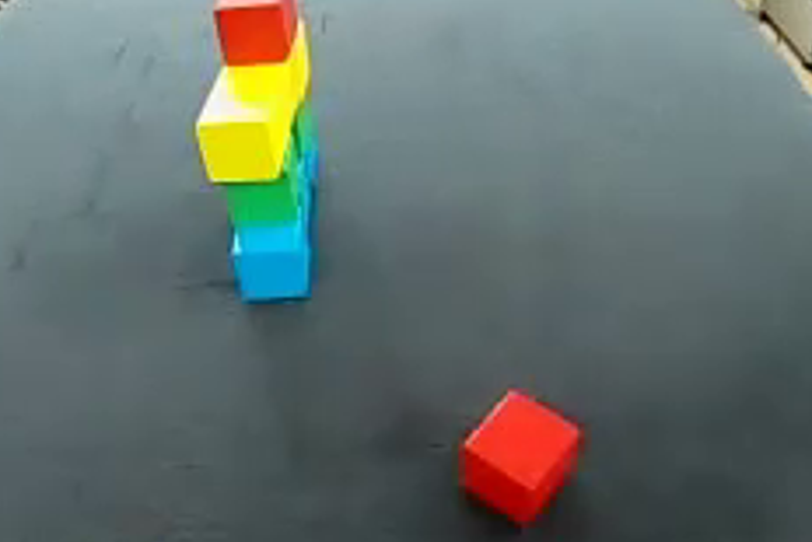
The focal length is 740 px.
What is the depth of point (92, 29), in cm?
55.3
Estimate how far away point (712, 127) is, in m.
0.426
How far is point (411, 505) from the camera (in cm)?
26.7
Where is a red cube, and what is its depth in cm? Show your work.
Pixel: (523, 449)
Edges: (488, 502), (548, 411)
Size in pixels = sqrt((548 - 488)^2 + (502 - 411)^2) = 109 px
Actual size: about 3.9 cm
Distance from the camera = focal length * actual size / size in pixels = 740 * 3.9 / 109 = 26.5 cm
